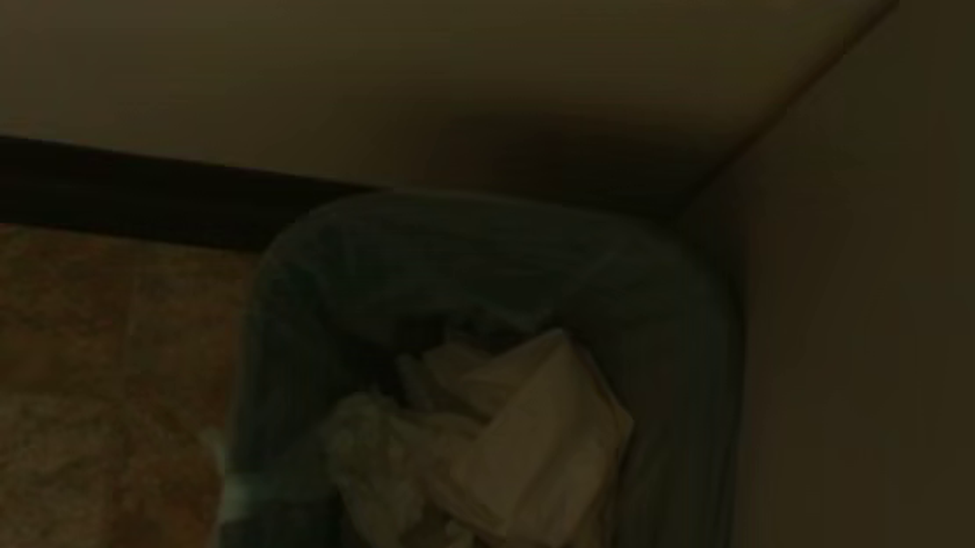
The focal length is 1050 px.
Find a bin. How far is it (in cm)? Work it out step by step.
Pixel: (369, 280)
Opposite edges: (223, 509), (726, 547)
Size in pixels = sqrt((726 - 223)^2 + (547 - 509)^2) = 504 px
Real size: about 25.8 cm
Distance from the camera = focal length * real size / size in pixels = 1050 * 25.8 / 504 = 53.8 cm
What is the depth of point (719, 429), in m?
0.550
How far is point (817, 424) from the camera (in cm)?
45.1
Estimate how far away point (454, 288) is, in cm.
61.6
